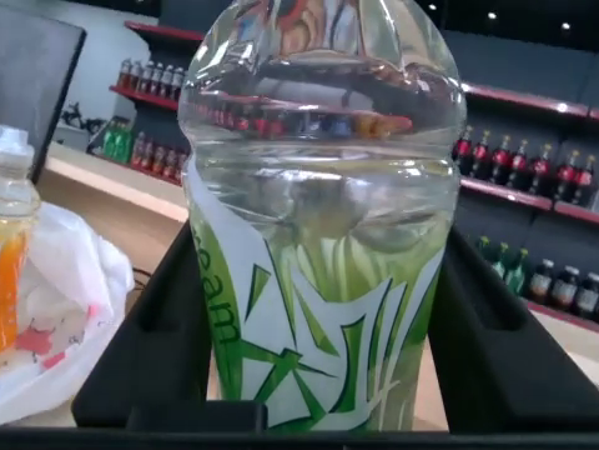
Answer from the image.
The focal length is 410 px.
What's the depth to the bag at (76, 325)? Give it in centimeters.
45.1 cm

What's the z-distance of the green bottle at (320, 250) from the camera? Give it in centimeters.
8.2 cm

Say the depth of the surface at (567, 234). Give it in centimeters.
169.1 cm

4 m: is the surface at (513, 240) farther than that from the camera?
nope

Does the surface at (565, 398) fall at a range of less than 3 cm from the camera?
nope

